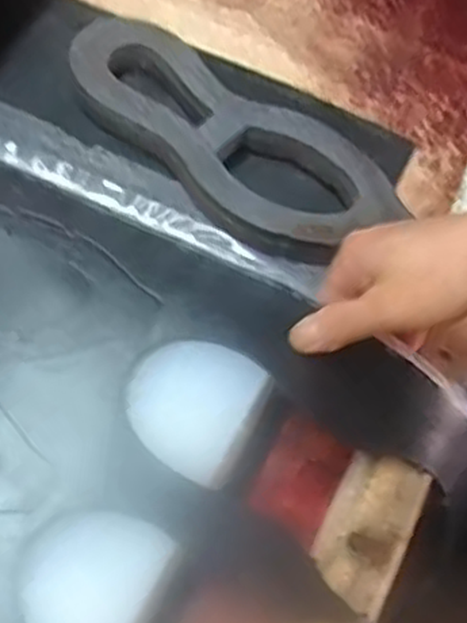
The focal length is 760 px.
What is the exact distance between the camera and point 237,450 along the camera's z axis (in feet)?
1.203

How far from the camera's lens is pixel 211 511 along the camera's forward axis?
349 millimetres

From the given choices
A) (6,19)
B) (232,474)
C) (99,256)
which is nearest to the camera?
(232,474)

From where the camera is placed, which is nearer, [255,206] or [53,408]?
[53,408]

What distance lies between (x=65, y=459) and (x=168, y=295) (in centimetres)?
10.7

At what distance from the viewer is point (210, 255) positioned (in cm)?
41.7

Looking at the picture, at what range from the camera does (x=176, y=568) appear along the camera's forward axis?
1.091 ft

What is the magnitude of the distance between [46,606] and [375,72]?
0.444 metres

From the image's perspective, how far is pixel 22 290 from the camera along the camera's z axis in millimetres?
396

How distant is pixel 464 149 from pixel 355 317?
0.785 feet

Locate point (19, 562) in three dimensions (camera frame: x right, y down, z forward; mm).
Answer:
(-95, 111, 319)

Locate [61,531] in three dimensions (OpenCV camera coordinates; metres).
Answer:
(-0.078, 0.100, 0.331)

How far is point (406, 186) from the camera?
54.2cm

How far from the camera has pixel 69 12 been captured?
0.579m

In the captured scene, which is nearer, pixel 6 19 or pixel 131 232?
pixel 131 232

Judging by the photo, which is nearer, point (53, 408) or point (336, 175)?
point (53, 408)

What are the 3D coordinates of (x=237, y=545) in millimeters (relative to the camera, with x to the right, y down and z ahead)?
(2, 109, 346)

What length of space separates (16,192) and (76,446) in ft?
0.502

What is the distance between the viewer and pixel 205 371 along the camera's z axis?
38.4 centimetres

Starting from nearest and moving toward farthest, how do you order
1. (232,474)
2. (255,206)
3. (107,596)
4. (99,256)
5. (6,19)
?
(107,596) < (232,474) < (99,256) < (255,206) < (6,19)

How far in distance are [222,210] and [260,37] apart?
0.614ft

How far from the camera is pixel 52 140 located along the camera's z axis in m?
0.505

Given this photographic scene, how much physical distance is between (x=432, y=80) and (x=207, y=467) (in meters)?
0.371
